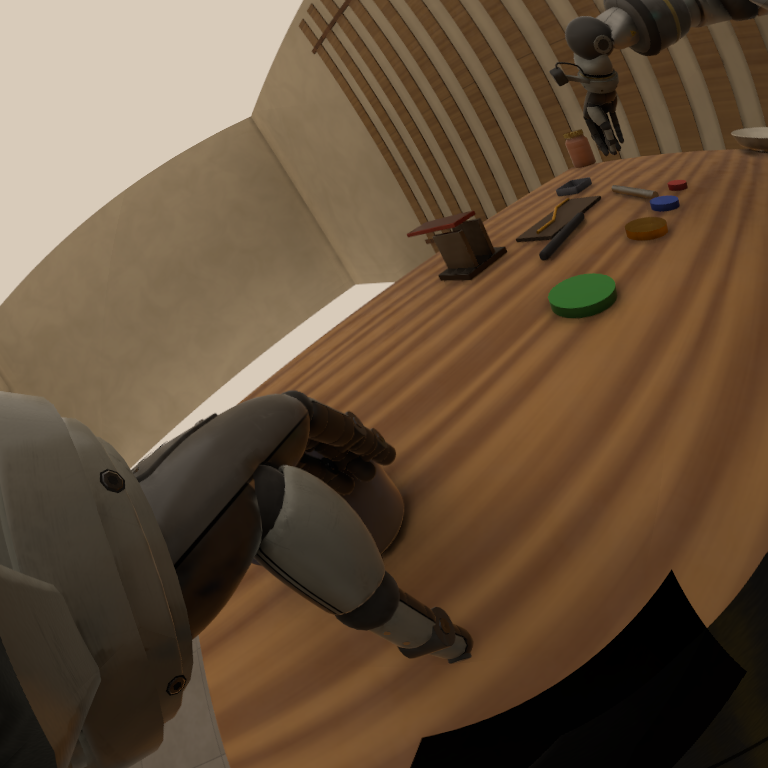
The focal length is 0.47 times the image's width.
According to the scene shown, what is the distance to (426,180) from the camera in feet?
7.308

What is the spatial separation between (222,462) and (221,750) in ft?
4.540

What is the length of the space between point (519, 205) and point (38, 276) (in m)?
4.596

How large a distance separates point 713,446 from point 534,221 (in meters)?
0.611

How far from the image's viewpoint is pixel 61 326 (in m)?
2.840

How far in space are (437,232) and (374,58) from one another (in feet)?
4.543

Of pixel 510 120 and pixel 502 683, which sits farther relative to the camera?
pixel 510 120

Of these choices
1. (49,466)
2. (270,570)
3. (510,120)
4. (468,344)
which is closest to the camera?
(49,466)

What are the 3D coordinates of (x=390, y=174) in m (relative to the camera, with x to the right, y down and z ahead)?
(0.050, -1.614, 2.458)

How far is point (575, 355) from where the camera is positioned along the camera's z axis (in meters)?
0.278

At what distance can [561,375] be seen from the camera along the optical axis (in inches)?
10.59

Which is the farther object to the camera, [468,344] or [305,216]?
[305,216]

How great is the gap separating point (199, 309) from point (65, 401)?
2002mm

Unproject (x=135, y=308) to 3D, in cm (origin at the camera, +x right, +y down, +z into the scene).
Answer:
(-274.1, -83.3, 326.5)

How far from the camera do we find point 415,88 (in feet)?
5.398

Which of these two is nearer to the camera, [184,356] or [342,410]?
[342,410]

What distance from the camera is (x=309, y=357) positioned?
0.619 meters

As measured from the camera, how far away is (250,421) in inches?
3.33

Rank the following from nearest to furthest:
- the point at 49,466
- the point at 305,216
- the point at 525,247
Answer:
the point at 49,466
the point at 525,247
the point at 305,216

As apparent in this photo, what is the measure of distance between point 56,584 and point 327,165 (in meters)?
3.682

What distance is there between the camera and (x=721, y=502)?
12.2cm

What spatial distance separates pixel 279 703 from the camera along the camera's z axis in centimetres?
15.3

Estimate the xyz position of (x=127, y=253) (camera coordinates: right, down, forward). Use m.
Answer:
(-2.810, -1.430, 3.075)
